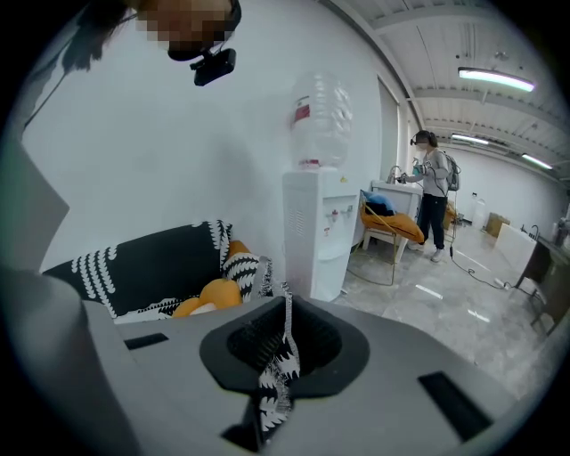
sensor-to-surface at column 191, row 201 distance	50.5 cm
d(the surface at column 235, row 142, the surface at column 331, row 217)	55.9 cm
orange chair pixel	column 391, row 223
